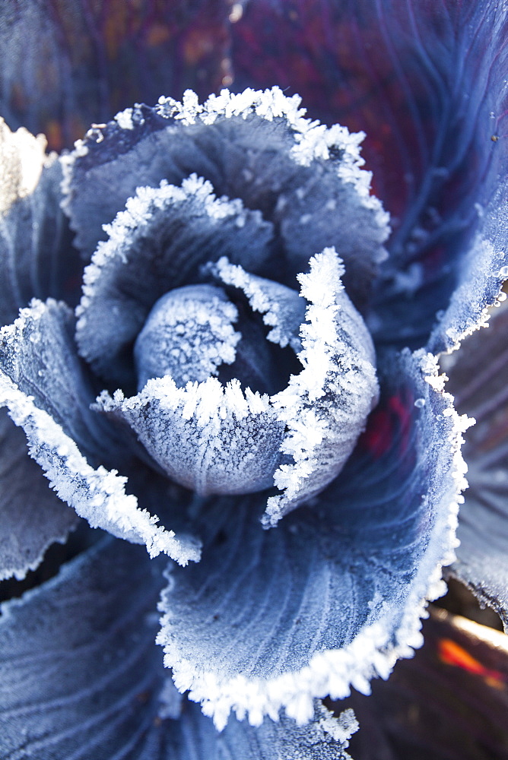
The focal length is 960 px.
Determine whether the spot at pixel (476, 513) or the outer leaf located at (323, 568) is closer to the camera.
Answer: the outer leaf located at (323, 568)
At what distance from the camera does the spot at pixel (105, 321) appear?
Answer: 31.4 centimeters
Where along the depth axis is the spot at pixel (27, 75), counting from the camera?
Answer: 35.8 centimeters
